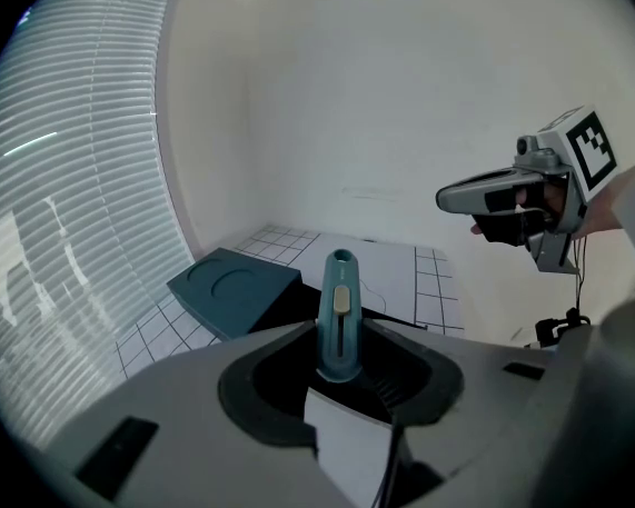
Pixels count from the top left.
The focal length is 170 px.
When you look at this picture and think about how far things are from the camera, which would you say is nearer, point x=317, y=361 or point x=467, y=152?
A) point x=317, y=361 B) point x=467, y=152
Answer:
A
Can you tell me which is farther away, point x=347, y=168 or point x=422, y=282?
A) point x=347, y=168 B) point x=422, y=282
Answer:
A
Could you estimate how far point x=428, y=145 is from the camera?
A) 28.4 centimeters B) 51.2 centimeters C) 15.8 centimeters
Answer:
A
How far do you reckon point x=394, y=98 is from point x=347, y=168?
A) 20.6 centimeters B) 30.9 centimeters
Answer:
A
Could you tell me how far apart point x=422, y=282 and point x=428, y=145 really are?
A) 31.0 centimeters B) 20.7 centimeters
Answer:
A
